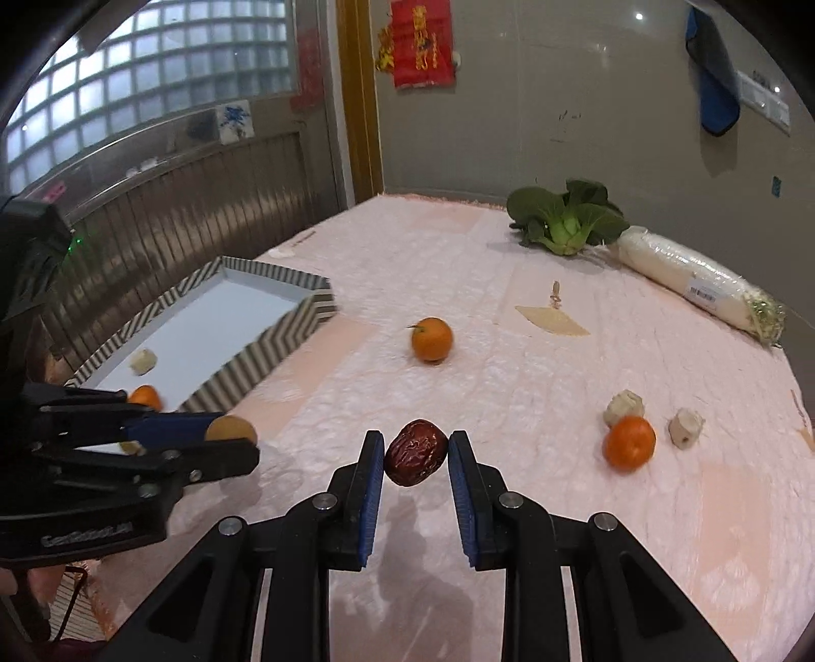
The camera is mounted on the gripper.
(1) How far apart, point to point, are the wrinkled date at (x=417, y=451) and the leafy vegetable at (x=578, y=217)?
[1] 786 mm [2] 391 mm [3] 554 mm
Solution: [2]
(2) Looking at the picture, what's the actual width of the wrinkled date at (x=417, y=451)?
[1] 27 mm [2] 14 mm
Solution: [1]
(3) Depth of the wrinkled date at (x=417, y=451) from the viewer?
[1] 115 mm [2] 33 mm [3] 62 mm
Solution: [1]
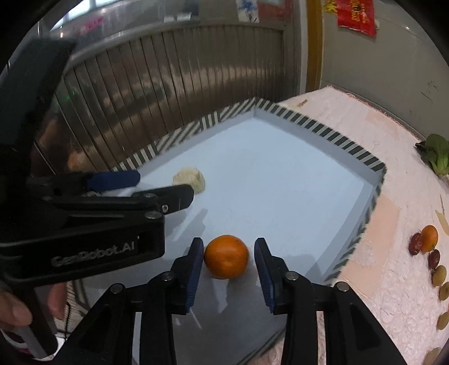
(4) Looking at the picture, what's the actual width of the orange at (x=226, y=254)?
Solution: 29 mm
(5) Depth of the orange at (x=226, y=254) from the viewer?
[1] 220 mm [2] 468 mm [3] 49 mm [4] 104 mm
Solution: [4]
